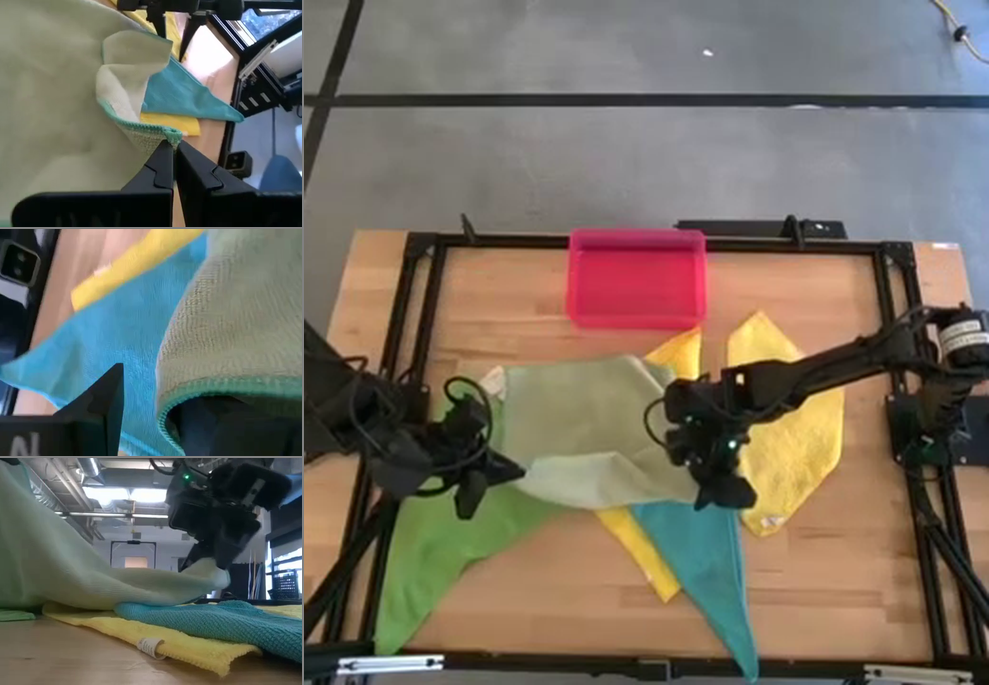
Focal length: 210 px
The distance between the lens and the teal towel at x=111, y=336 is 7.0in.
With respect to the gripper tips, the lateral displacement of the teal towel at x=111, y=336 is 0.8in to the left.
